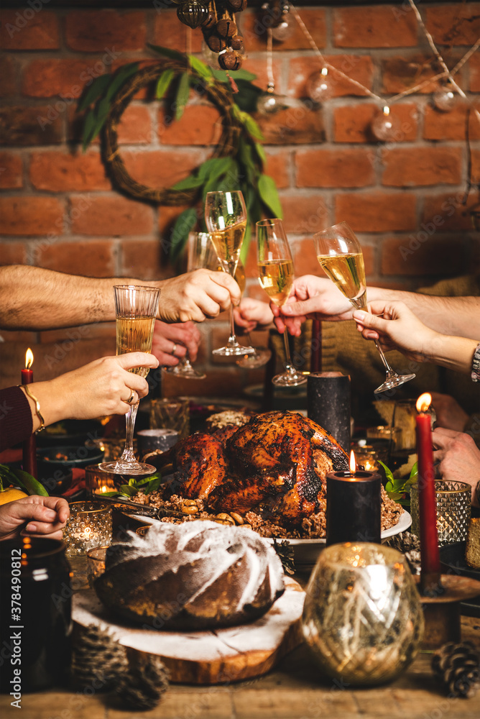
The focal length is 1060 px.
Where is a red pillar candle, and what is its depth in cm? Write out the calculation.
Location: (427, 499)
Edge pixels: (422, 394), (431, 592)
Size in the image = sqrt((431 - 422)**2 + (592 - 394)**2) = 198 px
Actual size ~ 19.9 cm
Depth = focal length * actual size / size in the image = 1060 * 19.9 / 198 = 106.5 cm
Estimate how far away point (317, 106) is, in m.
2.59
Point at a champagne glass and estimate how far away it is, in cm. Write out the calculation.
Location: (133, 341)
Edge pixels: (127, 473), (137, 285)
Size in the image = sqrt((137 - 127)**2 + (473 - 285)**2) = 188 px
Actual size ~ 24.4 cm
Depth = focal length * actual size / size in the image = 1060 * 24.4 / 188 = 137.6 cm
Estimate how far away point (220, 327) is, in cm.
269.0
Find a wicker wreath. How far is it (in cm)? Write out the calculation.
Location: (123, 102)
Edge pixels: (112, 178), (223, 83)
Size in the image = sqrt((223 - 112)**2 + (178 - 83)**2) = 146 px
Actual size ~ 35.0 cm
Depth = focal length * actual size / size in the image = 1060 * 35.0 / 146 = 254.1 cm
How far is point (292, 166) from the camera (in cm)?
260.6
